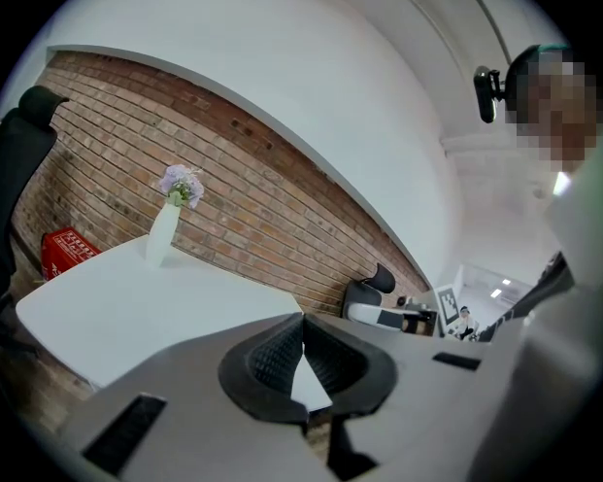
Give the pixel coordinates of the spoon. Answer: Not in the image
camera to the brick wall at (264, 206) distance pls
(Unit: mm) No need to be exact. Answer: 691
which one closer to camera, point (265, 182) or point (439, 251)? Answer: point (265, 182)
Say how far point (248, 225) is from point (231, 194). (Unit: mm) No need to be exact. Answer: 164
